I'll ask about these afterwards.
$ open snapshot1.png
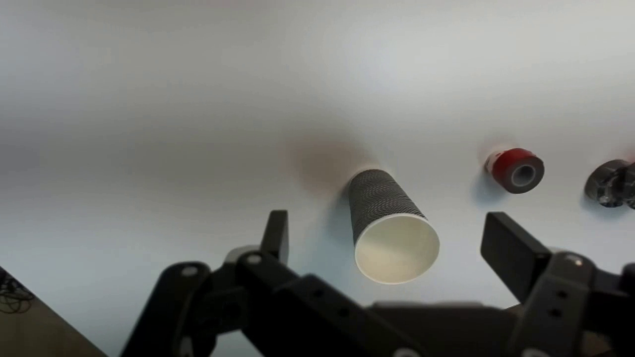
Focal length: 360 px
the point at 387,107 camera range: 437 millimeters
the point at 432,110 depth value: 444 millimeters
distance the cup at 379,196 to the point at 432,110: 140 millimeters
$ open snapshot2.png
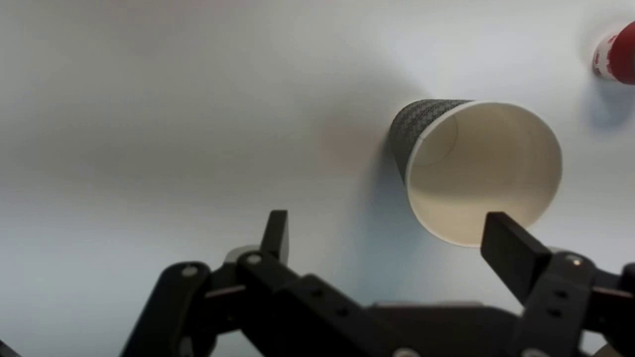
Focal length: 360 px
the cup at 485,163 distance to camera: 278 millimeters
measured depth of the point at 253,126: 333 millimeters
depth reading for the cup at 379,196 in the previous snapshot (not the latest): 386 millimeters
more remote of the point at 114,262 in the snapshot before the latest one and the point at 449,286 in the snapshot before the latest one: The point at 449,286 in the snapshot before the latest one
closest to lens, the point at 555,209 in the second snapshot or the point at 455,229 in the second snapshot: The point at 455,229 in the second snapshot
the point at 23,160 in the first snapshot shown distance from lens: 428 millimeters
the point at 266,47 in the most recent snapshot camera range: 312 millimeters
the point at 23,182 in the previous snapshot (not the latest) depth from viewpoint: 440 millimeters
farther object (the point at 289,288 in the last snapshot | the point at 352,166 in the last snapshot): The point at 352,166 in the last snapshot
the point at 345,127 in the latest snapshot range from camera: 333 millimeters
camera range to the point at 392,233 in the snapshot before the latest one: 442 millimeters
